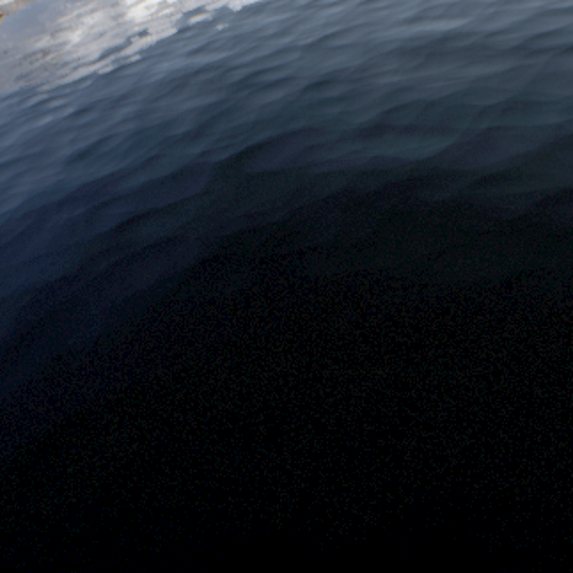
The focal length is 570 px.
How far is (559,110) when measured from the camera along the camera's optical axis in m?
28.7

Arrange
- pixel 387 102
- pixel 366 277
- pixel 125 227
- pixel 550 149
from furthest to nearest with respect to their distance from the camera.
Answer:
pixel 387 102 → pixel 125 227 → pixel 550 149 → pixel 366 277

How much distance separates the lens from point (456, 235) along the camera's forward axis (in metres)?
22.6

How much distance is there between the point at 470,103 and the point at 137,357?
23.0 meters

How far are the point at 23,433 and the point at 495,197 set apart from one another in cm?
2036

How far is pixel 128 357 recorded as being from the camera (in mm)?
21508

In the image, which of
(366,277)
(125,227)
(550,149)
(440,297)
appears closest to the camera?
(440,297)

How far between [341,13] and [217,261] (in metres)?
37.5

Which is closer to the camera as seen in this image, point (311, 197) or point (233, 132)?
point (311, 197)

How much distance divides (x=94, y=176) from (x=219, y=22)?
108 ft

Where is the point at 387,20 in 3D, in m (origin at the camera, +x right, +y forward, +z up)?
(8.60, 47.80, 22.29)

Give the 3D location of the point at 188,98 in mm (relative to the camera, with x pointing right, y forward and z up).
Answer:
(-7196, 43501, 14095)

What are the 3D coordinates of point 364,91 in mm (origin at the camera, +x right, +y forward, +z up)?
(5125, 36712, 12566)

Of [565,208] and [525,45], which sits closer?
[565,208]

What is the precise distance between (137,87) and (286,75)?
546 inches

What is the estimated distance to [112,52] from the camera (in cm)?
6060

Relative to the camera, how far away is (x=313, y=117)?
35.2m

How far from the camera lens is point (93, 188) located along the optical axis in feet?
112

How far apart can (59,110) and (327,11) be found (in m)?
26.1

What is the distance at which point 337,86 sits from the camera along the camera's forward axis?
38.5 meters

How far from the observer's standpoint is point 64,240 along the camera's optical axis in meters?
30.1

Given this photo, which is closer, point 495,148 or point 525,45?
point 495,148

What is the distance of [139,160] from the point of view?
3617 cm
